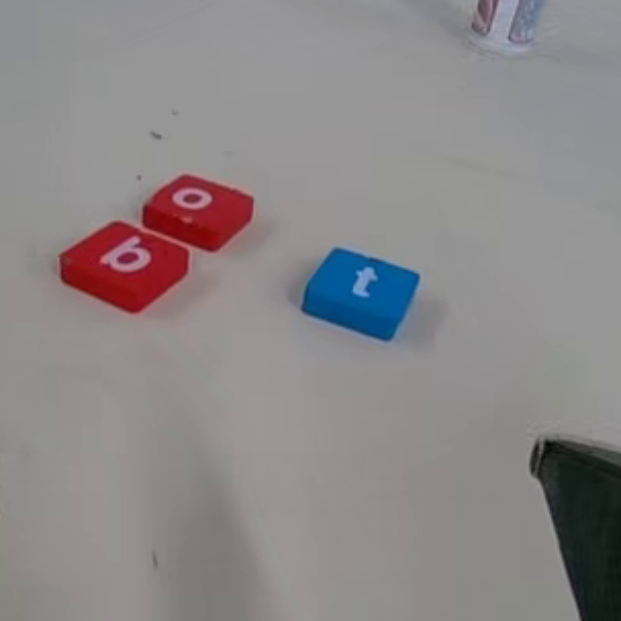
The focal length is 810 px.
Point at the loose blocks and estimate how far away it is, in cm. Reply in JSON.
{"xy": [193, 213], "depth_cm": 29.6}
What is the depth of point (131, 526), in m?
0.202
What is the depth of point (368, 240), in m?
0.315
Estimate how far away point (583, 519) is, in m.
0.093
